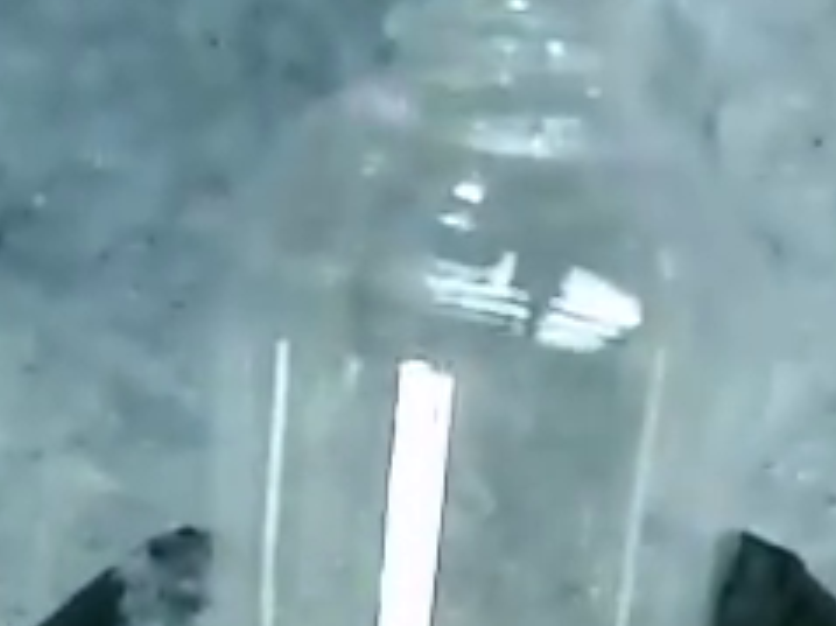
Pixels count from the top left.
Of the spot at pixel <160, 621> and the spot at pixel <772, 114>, the spot at pixel <772, 114> is lower.
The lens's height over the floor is 12.4 cm.
